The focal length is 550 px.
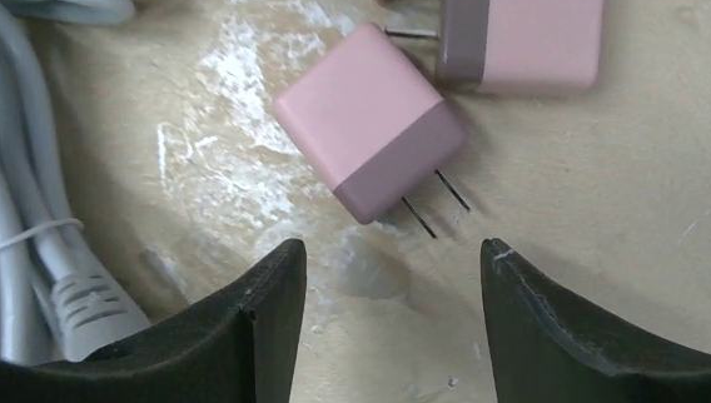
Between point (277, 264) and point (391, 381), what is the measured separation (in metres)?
0.078

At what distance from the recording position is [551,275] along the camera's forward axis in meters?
0.172

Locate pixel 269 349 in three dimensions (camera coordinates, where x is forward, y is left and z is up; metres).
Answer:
(0.109, 0.017, -0.029)

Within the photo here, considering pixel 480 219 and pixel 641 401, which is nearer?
pixel 641 401

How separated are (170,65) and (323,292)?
91mm

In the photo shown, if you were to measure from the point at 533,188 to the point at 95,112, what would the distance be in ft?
0.486

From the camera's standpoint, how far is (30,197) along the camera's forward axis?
0.165 metres

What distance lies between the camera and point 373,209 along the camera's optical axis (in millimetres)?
156

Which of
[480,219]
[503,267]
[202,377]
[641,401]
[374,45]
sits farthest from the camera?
[480,219]

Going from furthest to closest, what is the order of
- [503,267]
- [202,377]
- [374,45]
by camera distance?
[374,45], [503,267], [202,377]

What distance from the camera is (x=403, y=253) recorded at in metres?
0.178

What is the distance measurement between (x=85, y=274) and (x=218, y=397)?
95 millimetres

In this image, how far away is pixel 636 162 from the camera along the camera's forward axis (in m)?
0.167

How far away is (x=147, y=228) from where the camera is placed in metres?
0.189

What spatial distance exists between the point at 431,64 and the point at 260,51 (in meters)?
0.056

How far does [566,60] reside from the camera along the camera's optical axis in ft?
0.474

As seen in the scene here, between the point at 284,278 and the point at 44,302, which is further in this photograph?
the point at 44,302

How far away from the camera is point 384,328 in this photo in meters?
0.179

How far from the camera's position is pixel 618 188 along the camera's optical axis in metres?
0.168

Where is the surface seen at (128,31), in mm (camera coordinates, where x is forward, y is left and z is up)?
(187, 76, 57)

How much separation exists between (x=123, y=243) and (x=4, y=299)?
4.1 cm

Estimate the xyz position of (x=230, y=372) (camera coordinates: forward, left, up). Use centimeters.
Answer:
(8.4, 1.9, -2.6)

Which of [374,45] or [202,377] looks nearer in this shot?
[202,377]
